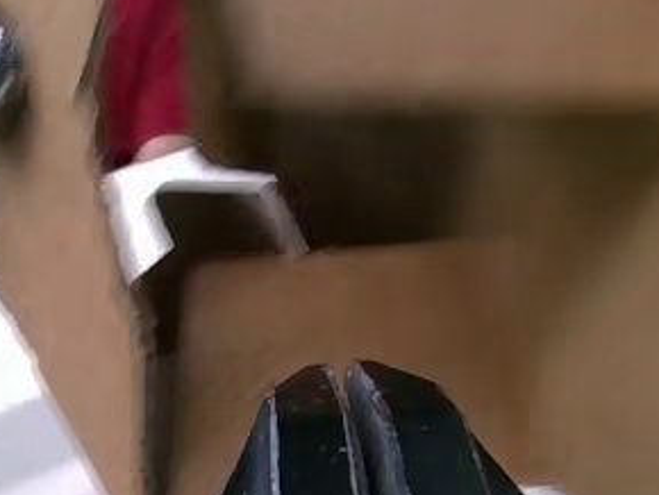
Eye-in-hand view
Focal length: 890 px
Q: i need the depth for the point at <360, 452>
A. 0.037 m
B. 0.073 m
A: B
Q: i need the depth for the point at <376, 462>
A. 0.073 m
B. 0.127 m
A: A
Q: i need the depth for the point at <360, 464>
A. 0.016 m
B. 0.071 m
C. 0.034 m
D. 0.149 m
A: B
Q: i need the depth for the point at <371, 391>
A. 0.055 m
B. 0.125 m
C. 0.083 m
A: C
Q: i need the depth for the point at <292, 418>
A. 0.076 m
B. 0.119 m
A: A
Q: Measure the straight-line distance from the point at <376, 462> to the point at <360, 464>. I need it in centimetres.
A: 0.2 cm
